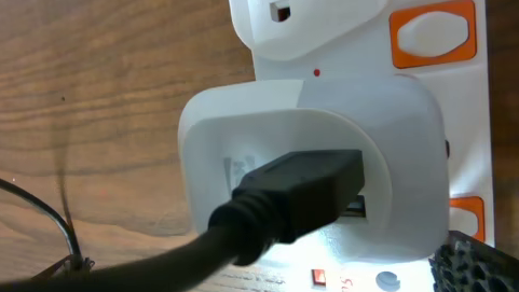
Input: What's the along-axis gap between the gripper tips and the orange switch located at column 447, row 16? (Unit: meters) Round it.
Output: 0.02 m
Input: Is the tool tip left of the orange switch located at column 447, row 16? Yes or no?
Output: Yes
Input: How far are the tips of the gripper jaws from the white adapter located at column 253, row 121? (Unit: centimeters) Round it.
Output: 4 cm
